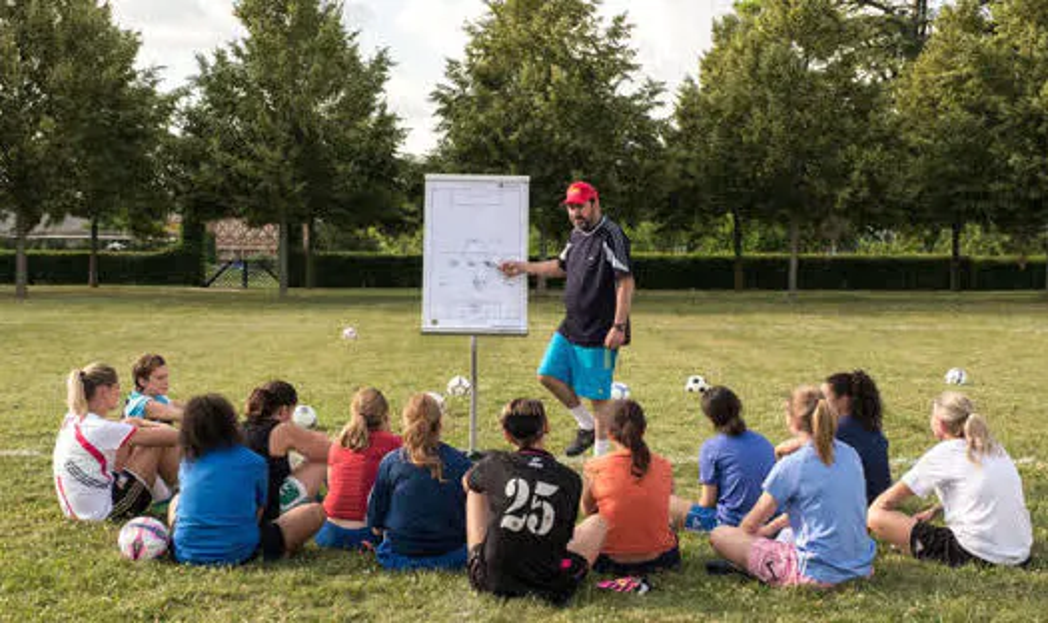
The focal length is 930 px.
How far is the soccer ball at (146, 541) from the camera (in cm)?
507.8
